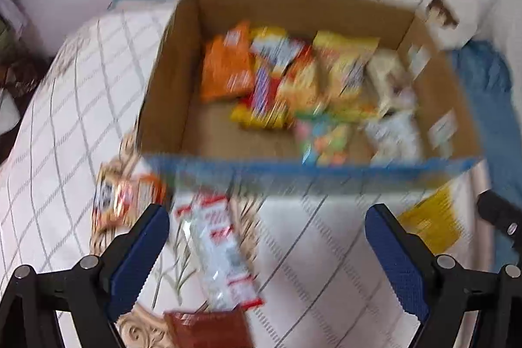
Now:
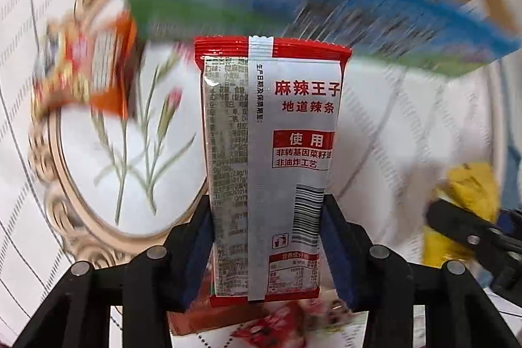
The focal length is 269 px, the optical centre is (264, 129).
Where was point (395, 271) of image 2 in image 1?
on the gripper
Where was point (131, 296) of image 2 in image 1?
on the gripper
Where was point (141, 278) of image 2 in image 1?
on the gripper
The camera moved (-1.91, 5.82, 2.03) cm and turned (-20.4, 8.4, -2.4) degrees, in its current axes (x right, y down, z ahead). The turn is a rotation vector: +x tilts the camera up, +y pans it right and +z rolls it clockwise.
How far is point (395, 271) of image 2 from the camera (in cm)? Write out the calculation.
Match in image 1: it moves with the camera, so can't triangulate
Depth by eye ~ 6.2 cm
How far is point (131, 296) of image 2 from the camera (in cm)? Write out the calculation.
Match in image 1: it moves with the camera, so can't triangulate
Depth by eye ~ 5.3 cm
